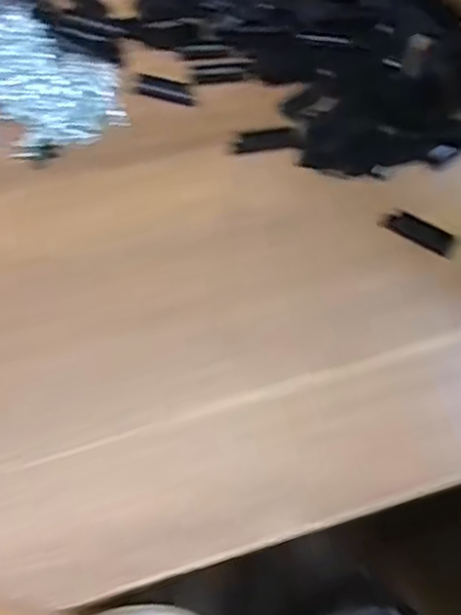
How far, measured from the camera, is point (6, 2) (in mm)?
385

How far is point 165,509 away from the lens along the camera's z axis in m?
0.289

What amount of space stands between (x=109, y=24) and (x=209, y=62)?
0.203 ft

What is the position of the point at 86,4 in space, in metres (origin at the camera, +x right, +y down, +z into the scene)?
(-0.085, -0.179, 0.393)

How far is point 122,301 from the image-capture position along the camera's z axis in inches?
13.20

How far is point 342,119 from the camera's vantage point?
36.0 cm

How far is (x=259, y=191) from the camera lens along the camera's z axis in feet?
1.138

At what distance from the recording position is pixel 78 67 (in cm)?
36.7

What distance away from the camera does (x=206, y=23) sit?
38.5 centimetres

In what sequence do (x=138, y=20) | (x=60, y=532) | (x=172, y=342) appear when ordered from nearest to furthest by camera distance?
(x=60, y=532) < (x=172, y=342) < (x=138, y=20)

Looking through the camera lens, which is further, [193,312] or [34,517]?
[193,312]

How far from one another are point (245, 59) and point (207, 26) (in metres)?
0.031

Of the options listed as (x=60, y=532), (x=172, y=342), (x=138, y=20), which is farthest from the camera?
(x=138, y=20)

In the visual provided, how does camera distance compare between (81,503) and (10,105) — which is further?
(10,105)

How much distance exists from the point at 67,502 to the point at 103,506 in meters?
0.016

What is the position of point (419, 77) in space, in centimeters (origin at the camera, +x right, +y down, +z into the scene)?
(10.5, -12.7, 37.5)

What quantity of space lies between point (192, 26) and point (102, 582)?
29.1cm

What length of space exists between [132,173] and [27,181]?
53mm

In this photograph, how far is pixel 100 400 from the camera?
0.320 metres

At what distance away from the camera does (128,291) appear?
0.337 meters

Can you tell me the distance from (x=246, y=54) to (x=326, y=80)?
0.049m

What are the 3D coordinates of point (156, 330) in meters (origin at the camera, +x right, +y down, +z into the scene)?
(-0.036, 0.011, 0.334)

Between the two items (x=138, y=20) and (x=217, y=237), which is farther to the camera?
(x=138, y=20)
